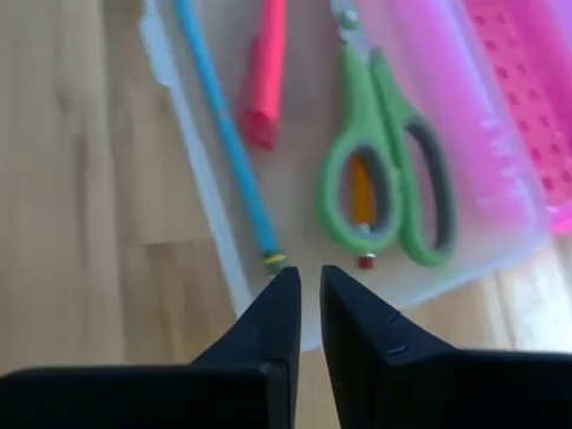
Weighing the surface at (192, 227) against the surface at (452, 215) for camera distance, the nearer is the surface at (192, 227).
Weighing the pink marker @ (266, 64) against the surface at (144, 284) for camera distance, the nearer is the surface at (144, 284).
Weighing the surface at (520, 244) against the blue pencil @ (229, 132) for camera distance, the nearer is the blue pencil @ (229, 132).
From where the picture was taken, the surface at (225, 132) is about 16 cm away.
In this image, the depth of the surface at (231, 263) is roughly 15 cm.
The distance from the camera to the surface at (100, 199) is 14 cm.
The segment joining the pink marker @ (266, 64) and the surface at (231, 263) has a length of 9 cm.
